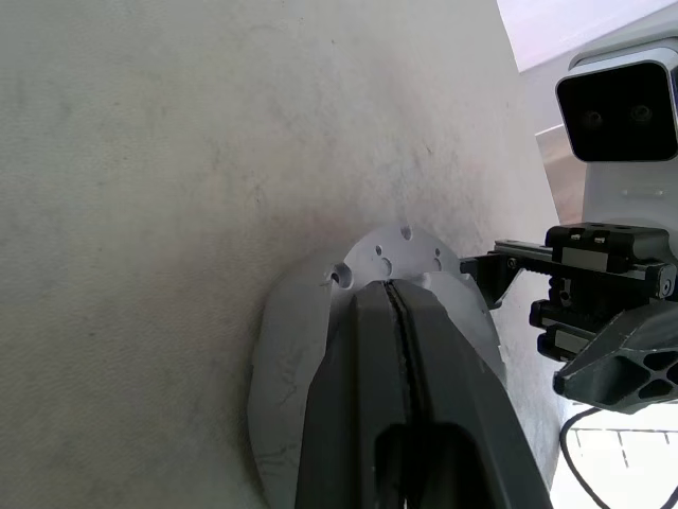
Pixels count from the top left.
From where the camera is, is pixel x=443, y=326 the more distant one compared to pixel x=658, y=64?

No.

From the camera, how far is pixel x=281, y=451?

89 millimeters.

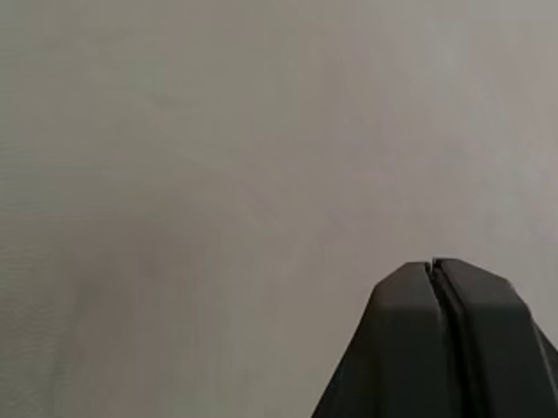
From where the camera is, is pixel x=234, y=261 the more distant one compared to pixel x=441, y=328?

Yes.

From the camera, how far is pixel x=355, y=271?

194 millimeters.

